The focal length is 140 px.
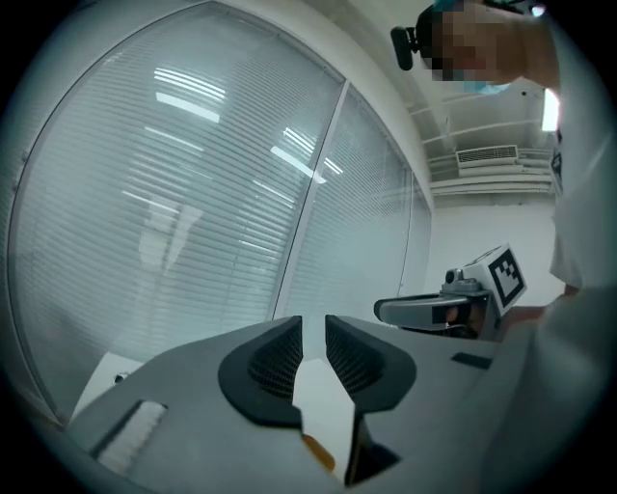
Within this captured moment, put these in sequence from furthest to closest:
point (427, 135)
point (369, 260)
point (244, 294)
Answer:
point (427, 135) > point (369, 260) > point (244, 294)

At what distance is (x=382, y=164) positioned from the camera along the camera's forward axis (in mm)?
879

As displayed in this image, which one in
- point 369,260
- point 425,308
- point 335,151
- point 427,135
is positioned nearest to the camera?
point 425,308

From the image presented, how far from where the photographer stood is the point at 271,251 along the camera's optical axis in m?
0.461

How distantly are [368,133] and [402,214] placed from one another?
2.245 feet

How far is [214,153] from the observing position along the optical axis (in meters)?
0.329

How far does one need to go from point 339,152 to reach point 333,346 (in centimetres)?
75.3

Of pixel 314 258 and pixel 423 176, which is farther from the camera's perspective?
pixel 423 176

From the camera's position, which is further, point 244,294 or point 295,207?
point 295,207

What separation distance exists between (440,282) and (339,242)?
2.060 meters

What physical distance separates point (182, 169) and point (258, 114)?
1.030 feet

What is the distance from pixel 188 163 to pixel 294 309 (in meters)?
0.578

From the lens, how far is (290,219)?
49.4 cm

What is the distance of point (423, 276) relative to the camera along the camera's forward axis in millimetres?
1700

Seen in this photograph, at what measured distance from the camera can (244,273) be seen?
0.413 metres

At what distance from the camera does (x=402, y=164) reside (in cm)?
114.0

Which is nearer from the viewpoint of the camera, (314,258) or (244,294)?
(244,294)

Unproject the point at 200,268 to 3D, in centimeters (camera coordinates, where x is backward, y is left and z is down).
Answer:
(-33.6, 29.4, 6.0)

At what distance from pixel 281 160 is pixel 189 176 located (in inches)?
11.54

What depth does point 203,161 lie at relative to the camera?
31.6cm

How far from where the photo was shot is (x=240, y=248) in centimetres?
40.2

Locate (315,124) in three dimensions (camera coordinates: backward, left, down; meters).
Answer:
(-0.525, -0.027, -0.531)

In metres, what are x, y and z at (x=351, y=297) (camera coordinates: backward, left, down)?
(-0.717, -0.217, 0.266)
